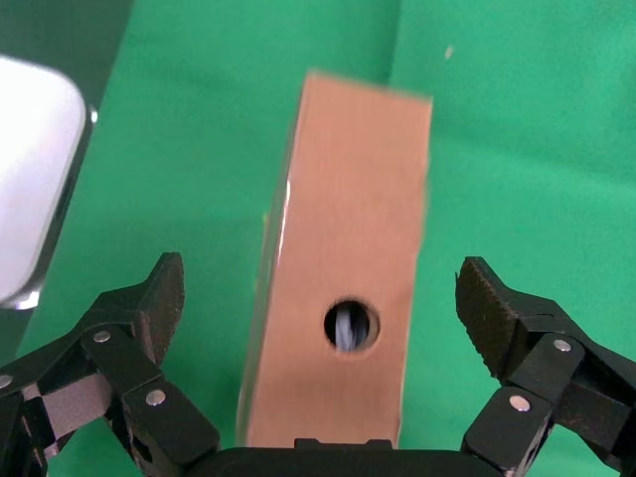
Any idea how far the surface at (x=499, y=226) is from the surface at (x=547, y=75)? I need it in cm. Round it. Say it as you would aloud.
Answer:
Sixteen centimetres.
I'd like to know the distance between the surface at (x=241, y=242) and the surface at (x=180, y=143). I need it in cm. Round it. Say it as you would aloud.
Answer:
Ten centimetres.
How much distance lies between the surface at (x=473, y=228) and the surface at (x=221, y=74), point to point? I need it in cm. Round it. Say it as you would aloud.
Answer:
Twenty-six centimetres.
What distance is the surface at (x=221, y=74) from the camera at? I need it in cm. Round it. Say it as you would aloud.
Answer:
Thirty-nine centimetres.
